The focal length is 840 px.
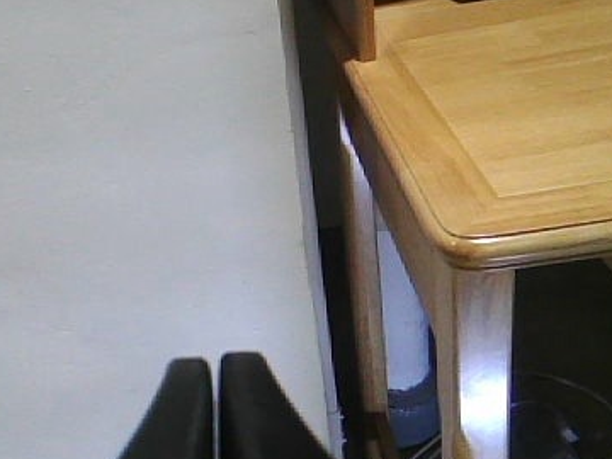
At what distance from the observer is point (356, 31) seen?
29.52 inches

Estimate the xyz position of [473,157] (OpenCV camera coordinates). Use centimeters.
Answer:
(11.2, -4.9, 58.7)

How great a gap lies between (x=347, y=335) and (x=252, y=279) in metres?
0.420

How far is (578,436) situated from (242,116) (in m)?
0.833

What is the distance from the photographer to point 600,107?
627 mm

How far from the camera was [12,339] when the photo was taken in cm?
83.9

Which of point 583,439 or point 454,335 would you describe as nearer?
point 454,335

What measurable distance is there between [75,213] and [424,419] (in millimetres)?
731

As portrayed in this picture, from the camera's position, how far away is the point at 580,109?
2.060ft

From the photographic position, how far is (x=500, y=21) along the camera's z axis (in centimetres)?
79.8

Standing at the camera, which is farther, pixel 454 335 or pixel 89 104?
pixel 89 104

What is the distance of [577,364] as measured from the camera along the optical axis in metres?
1.513

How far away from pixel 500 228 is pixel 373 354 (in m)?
0.710

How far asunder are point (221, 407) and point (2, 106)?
676 mm

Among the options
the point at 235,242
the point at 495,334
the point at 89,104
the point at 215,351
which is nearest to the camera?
the point at 495,334

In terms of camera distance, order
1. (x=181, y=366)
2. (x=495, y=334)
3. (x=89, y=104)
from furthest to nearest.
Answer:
1. (x=89, y=104)
2. (x=495, y=334)
3. (x=181, y=366)

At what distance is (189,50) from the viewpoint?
716 millimetres

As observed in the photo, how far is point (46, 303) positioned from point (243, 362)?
75.6 centimetres

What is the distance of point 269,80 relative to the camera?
74.2 cm

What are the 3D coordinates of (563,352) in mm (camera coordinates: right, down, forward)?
(440, 212, 1540)

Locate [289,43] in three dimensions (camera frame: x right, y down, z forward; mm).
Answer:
(-14, -164, 739)

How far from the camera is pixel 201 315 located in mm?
862
